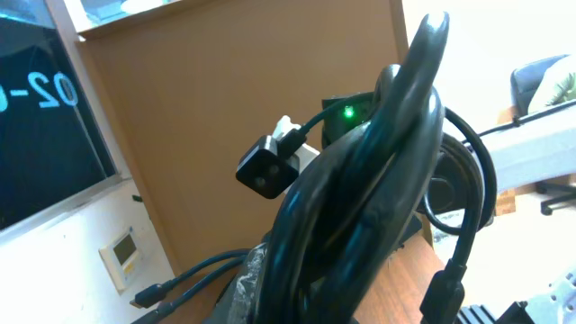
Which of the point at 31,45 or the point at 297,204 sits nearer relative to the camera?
the point at 297,204

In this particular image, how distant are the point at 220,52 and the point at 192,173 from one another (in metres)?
0.367

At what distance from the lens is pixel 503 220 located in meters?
2.219

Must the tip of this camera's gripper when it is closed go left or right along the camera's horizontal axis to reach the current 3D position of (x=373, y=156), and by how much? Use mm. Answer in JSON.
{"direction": "right", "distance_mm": 22}

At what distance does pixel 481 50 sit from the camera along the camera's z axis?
2.250m

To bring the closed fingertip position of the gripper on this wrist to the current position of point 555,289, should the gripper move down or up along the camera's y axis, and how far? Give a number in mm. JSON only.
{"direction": "down", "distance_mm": 110}

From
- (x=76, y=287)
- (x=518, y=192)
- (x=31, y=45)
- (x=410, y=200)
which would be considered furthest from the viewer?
(x=518, y=192)

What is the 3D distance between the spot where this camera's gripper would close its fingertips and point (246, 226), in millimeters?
868

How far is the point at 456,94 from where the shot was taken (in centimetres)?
234.3

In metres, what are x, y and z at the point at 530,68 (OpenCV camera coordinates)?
(1.826, -0.707, 2.181)

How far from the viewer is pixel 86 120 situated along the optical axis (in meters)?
0.857

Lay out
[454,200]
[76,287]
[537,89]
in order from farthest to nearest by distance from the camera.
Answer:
[537,89] > [76,287] > [454,200]

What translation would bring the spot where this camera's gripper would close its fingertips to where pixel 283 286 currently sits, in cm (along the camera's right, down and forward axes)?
(0.0, -0.3, -2.2)

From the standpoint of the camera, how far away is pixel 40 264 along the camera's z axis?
0.564m

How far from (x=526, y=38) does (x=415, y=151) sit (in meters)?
2.945

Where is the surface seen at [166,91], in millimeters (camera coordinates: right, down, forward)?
(-352, -205, 838)

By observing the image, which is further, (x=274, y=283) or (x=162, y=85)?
(x=162, y=85)

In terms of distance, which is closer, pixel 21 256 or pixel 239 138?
pixel 21 256

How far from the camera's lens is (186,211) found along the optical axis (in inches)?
36.84

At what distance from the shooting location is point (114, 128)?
88.2cm

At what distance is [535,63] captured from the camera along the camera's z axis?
217.6cm

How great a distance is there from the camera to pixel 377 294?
68.2 cm

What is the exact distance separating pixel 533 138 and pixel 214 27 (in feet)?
2.439

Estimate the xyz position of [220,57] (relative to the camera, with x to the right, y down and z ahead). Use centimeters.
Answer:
(-18.5, -28.9, 79.9)

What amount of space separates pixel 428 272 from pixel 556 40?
255.4 cm

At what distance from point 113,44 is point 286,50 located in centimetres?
48.7

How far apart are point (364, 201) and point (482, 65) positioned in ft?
9.123
